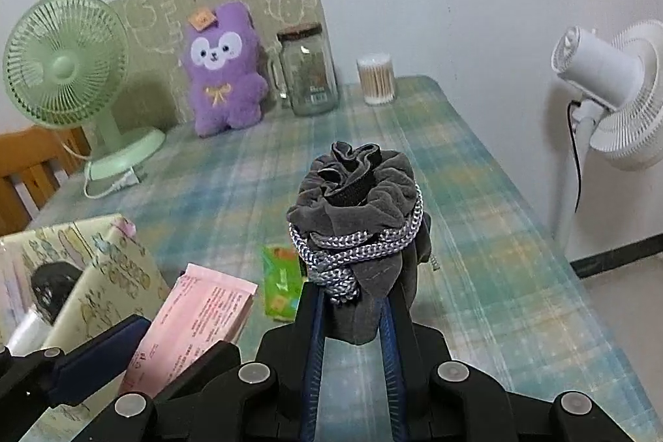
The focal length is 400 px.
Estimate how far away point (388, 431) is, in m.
0.210
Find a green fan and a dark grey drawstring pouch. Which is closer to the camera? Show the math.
Green fan: pixel (65, 61), depth ≈ 46.3 cm
Dark grey drawstring pouch: pixel (359, 226), depth ≈ 10.9 cm
Compare the depths: 10.9 < 46.3
Closer: dark grey drawstring pouch
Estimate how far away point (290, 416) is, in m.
0.072
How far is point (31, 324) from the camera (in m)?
0.251
